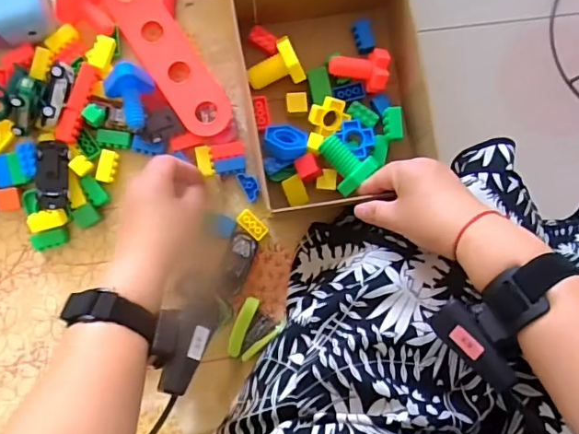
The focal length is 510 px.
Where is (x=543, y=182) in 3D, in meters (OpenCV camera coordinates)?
(0.599, -0.080, 1.196)

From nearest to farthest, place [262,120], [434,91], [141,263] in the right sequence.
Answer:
[141,263]
[262,120]
[434,91]

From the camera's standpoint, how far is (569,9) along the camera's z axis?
1.060 m

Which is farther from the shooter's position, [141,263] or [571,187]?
[571,187]

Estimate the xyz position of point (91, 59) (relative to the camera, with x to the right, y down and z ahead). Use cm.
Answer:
(-19.5, -15.5, 51.0)

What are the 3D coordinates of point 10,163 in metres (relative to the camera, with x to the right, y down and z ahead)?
(-0.275, -0.053, 0.510)

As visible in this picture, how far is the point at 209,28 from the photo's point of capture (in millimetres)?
548

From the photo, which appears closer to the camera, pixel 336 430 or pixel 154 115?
pixel 336 430

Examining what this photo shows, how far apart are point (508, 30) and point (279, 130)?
2.890 ft

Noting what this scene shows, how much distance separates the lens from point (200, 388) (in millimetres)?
529

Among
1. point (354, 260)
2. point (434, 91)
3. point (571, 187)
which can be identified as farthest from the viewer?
point (434, 91)

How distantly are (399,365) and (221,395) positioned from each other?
20.7 cm

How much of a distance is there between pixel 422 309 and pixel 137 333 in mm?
228

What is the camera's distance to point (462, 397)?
41.8cm

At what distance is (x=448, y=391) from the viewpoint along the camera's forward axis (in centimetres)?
41.5

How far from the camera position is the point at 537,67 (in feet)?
3.695

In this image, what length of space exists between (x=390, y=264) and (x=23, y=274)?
0.371 metres

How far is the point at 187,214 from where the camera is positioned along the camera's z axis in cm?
44.5

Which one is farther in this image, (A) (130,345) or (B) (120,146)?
(B) (120,146)

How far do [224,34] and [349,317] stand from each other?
0.325 m

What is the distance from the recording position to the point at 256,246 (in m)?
0.528

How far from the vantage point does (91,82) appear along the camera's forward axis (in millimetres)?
513

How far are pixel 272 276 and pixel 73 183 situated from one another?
221mm
